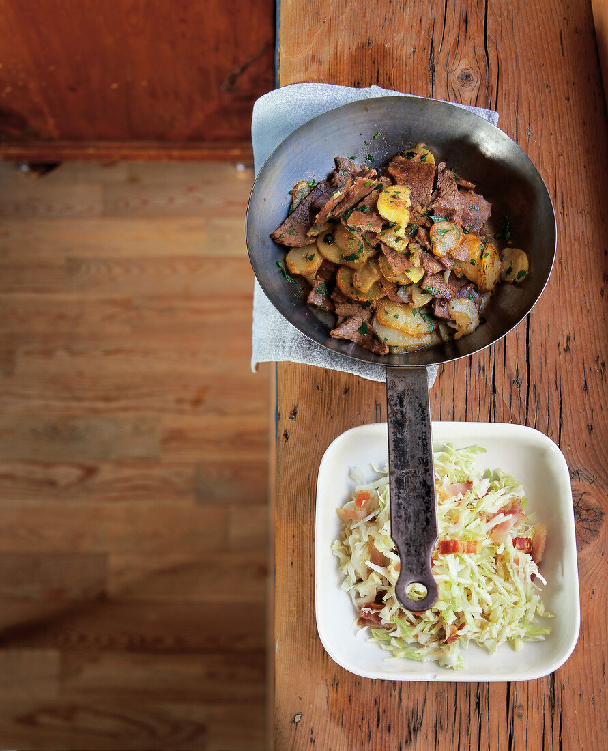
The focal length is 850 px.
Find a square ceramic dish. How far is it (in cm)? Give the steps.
Position in the image: (555, 560)
Opposite edges: (314, 577), (573, 532)
Size in pixels = √((573 − 314)² + (577 − 532)²) = 263 px
Real size ≈ 21.4 cm
Distance from the camera = focal length × real size ÷ size in pixels = 850 × 21.4 ÷ 263 = 69.2 cm
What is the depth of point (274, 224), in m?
0.728
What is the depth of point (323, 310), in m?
0.731
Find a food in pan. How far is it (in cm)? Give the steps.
Position in the image: (396, 252)
Opposite edges: (279, 227), (523, 278)
Size in pixels = √((523 − 279)² + (278 − 227)²) = 249 px
Real size ≈ 20.7 cm
Distance from the camera = focal length × real size ÷ size in pixels = 850 × 20.7 ÷ 249 = 70.7 cm
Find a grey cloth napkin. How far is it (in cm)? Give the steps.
Position in the image: (265, 142)
Opposite edges: (301, 360), (310, 83)
Size in pixels = √((310 − 301)² + (360 − 83)²) = 277 px
Real size ≈ 25.6 cm
Distance from the camera = focal length × real size ÷ size in pixels = 850 × 25.6 ÷ 277 = 78.6 cm
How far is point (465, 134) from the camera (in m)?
0.736
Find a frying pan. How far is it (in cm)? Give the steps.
Position in the image: (407, 370)
Opposite edges: (396, 96), (422, 607)
Size in pixels = √((422 − 396)² + (607 − 96)²) = 512 px
Real size ≈ 43.3 cm
Distance from the camera = focal length × real size ÷ size in pixels = 850 × 43.3 ÷ 512 = 71.9 cm
